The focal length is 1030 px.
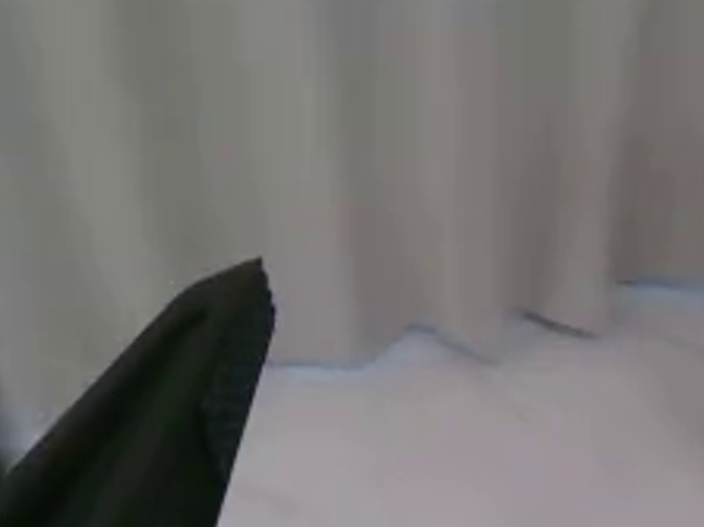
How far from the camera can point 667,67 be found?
1378mm

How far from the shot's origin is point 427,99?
1.326 meters

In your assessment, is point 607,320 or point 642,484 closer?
point 642,484

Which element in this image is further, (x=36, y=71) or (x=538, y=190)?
(x=538, y=190)

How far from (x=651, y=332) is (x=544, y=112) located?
0.407 meters

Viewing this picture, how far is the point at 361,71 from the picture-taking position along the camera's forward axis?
1.264 meters

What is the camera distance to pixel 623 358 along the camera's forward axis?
147.7 cm

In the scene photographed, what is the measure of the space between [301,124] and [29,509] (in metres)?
1.145

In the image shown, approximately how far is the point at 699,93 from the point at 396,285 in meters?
0.516

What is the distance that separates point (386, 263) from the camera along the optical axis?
1.433 m

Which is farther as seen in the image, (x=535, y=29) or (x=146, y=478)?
(x=535, y=29)

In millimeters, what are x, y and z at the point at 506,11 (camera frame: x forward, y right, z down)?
(1246, 194, -308)

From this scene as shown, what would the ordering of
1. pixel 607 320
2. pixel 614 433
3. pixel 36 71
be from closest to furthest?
pixel 36 71, pixel 614 433, pixel 607 320

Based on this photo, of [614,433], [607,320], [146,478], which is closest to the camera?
[146,478]

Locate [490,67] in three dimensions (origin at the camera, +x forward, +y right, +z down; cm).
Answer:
(127.2, 17.8, -24.3)

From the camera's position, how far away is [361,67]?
1.262 m

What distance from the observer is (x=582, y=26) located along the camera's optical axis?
1296mm

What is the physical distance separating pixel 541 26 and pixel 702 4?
0.248 m

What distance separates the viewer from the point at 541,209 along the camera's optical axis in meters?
1.432

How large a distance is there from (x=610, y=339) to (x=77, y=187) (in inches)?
30.32

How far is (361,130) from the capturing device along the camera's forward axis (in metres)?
1.303

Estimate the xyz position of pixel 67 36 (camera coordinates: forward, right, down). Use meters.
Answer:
(1.176, -0.285, -0.238)

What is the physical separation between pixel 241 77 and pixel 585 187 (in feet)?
1.594
